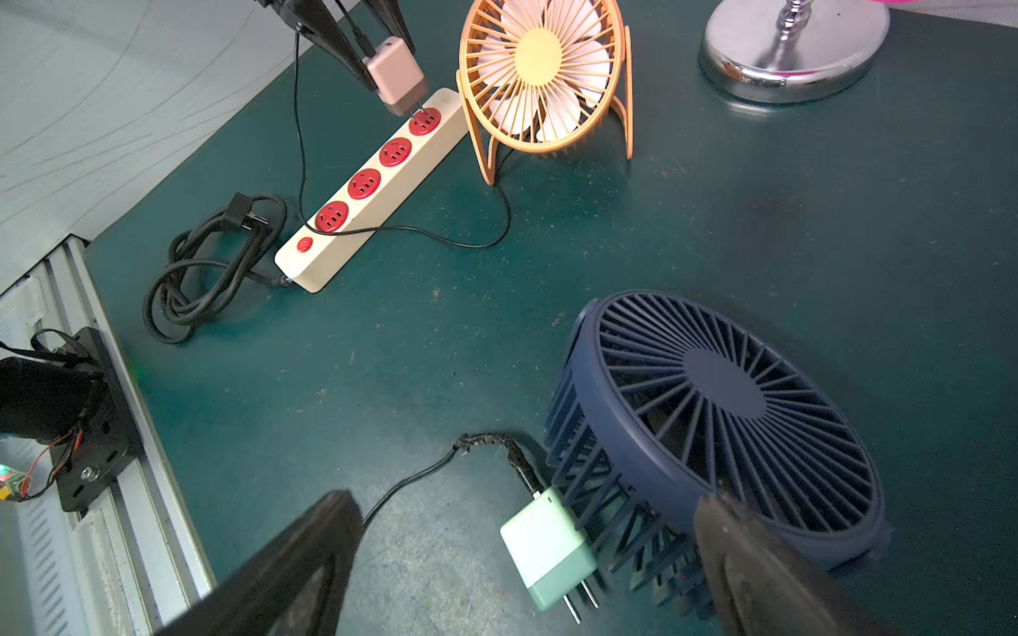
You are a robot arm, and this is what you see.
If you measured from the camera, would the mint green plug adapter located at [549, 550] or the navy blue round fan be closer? navy blue round fan
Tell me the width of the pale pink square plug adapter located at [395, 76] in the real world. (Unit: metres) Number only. 0.040
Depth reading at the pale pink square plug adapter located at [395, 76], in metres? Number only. 0.306
